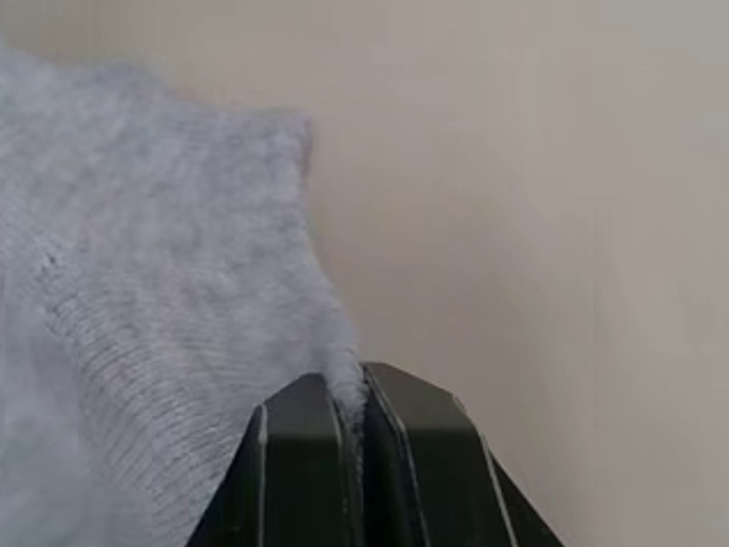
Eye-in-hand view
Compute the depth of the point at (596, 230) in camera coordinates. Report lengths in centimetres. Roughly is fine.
15 cm
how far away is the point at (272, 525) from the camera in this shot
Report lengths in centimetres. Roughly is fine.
7 cm
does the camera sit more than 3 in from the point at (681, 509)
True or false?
true
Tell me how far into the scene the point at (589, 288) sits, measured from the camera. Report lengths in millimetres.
150 mm
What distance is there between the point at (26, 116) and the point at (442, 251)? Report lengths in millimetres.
69 mm
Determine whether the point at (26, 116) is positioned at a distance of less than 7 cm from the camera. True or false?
false
